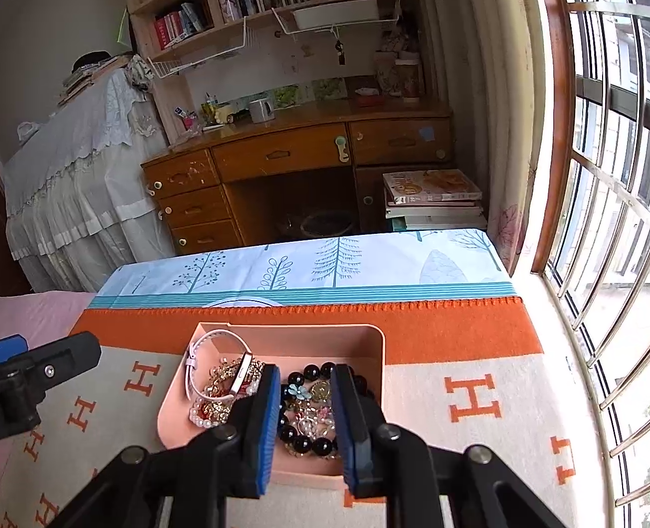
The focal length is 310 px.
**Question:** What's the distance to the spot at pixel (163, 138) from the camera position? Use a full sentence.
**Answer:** From the look of it, the spot at pixel (163, 138) is 125.5 centimetres from the camera.

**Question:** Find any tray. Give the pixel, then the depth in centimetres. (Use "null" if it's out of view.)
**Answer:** (367, 344), 25.5 centimetres

